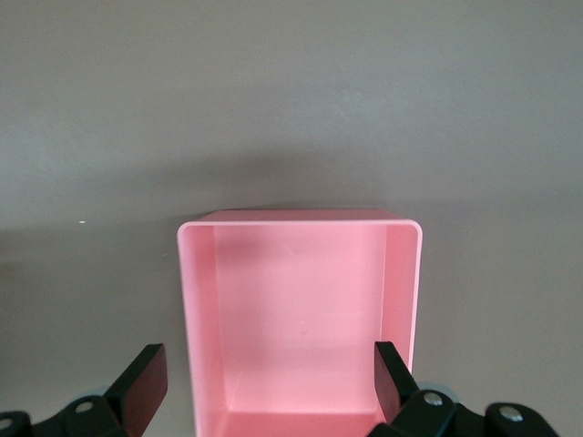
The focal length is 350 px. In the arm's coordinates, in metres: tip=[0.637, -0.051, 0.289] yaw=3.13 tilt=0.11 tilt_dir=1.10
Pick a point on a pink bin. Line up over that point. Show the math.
Pink bin: pixel (294, 291)
Spot straight below the gripper: (293, 218)
Gap right in the image ≈ 0.000 m
Gap up in the image ≈ -0.099 m
Image right, in the arm's axes = (cos(yaw), sin(yaw)) = (cos(3.13), sin(3.13)) = (-1.000, 0.012)
Image up, in the arm's axes = (-sin(yaw), cos(yaw)) = (-0.012, -1.000)
Move = gap right × image right + gap up × image up = 0.000 × (-1.000, 0.012) + (-0.099) × (-0.012, -1.000) = (0.001, 0.099) m
New position = tip + move = (0.637, -0.051) + (0.001, 0.099) = (0.638, 0.048) m
Length of the move = √(0.001² + 0.099²) = 0.099 m
Lined up before moving (within 0.02 m)? 0.099 ≥ 0.02, so no
